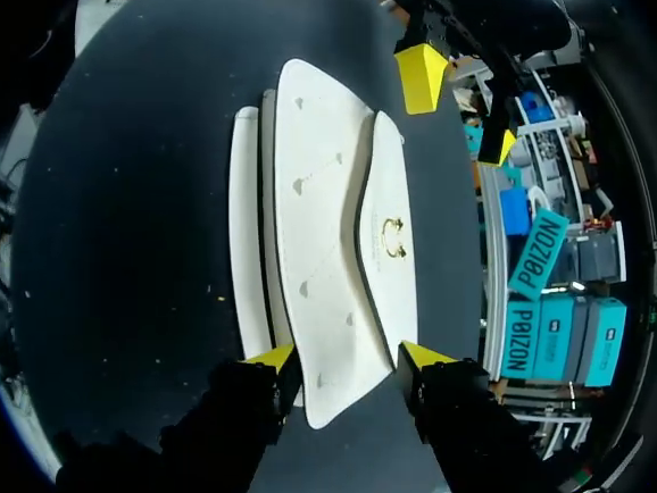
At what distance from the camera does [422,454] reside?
0.278 meters

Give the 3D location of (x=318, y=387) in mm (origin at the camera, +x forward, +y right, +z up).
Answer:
(109, -6, -72)

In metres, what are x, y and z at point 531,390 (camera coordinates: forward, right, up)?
(1.592, 2.220, -1.608)

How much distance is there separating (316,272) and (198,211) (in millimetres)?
84

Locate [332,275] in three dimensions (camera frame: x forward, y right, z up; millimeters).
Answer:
(123, 2, -15)

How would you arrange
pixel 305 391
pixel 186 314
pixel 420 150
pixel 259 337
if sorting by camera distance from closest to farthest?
pixel 305 391
pixel 186 314
pixel 259 337
pixel 420 150

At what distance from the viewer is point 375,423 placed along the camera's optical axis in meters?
0.212

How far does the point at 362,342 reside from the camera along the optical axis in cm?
13.5

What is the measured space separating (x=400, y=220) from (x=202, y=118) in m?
0.160

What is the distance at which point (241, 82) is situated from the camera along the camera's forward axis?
5.98 inches

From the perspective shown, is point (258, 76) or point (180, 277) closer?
point (180, 277)

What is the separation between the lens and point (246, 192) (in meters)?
0.151

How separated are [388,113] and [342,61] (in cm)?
9.2

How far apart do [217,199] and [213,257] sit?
1.45 inches

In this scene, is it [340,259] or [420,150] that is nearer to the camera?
[340,259]

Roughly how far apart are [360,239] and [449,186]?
33.4 centimetres

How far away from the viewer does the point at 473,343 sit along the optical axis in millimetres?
423

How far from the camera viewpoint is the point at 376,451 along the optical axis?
0.210m

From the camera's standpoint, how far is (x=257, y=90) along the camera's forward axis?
0.161 m

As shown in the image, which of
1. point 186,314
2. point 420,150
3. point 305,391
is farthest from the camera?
point 420,150

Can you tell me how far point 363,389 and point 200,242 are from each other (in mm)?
138

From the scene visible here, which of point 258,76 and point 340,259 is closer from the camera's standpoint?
point 340,259

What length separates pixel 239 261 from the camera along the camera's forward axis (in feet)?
0.477
